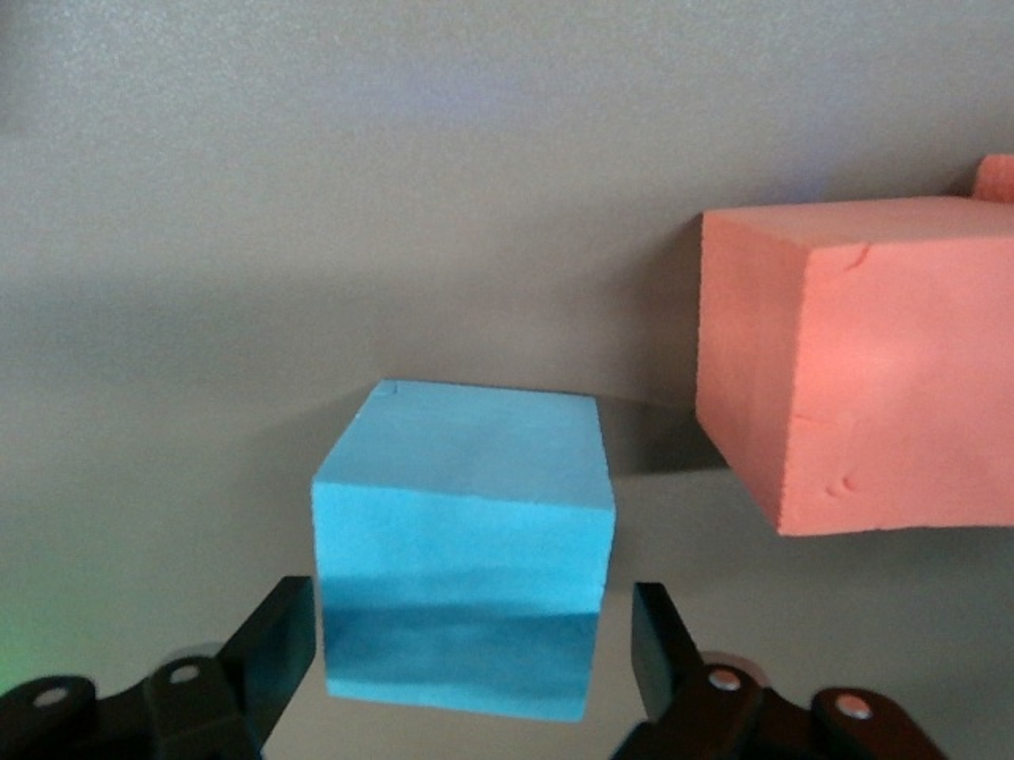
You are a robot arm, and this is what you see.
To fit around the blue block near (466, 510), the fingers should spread 0.059 meters.
